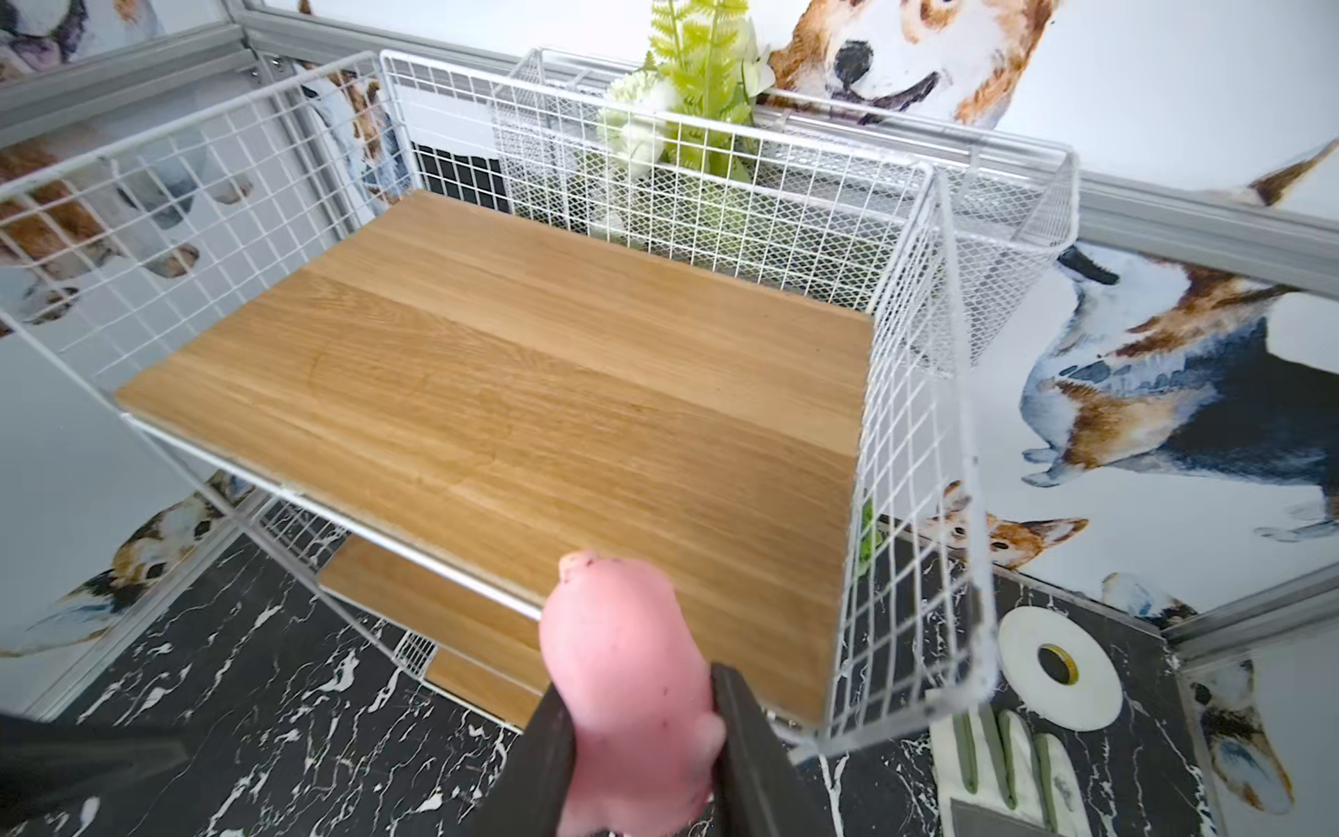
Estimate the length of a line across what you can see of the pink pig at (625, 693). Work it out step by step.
Physical size ≈ 2.4 cm
Edge pixels: (563, 699), (710, 685)
Size in pixels = √((710 − 563)² + (699 − 685)²) = 148 px
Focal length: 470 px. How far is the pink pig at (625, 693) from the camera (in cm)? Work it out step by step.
Depth = focal length × physical size ÷ size in pixels = 470 × 2.4 ÷ 148 = 7.6 cm
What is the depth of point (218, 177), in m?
0.524
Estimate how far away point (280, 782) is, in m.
0.452
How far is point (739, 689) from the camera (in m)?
0.080
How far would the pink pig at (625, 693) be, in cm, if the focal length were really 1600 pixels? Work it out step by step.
Depth = focal length × physical size ÷ size in pixels = 1600 × 2.4 ÷ 148 = 25.9 cm
